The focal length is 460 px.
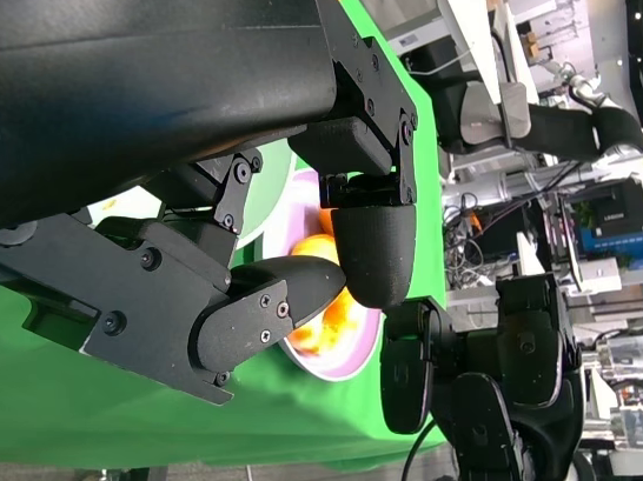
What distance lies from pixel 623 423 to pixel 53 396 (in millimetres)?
1653

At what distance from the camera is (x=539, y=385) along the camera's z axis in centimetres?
20.1

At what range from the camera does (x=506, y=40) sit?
226.9 cm

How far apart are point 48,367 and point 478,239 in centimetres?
301.0

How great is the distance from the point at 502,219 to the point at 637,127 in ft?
3.685

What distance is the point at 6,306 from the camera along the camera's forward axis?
0.230m

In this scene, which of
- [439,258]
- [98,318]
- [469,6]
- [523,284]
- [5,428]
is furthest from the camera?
[469,6]

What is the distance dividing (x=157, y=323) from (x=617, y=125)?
2.281 m

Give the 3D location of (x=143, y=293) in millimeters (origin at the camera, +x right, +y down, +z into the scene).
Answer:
(-36, 11, 96)

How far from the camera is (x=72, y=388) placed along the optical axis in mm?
328

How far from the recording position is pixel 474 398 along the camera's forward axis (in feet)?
0.707

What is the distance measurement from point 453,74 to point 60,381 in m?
1.759

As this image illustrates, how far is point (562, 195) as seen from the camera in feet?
9.853

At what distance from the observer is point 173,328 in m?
0.102

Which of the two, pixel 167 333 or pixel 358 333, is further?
pixel 358 333

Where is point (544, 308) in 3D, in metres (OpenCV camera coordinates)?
(0.112, 0.034, 0.226)

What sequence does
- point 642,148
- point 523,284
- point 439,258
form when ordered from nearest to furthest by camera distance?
point 523,284 < point 439,258 < point 642,148

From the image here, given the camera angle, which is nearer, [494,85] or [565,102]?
[494,85]

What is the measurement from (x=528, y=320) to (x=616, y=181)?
3.343 metres

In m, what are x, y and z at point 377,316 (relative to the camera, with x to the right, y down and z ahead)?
(0.060, 0.082, 0.492)

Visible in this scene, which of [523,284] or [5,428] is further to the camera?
[5,428]

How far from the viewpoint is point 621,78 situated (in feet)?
16.750

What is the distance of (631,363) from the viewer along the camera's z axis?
1.549 m
